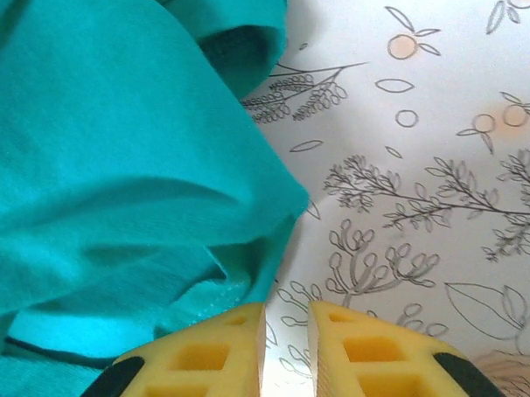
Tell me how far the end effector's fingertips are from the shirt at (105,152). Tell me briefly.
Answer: 6.2 cm in a straight line.
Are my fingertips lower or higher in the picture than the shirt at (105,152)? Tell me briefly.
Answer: The fingertips are lower in the picture.
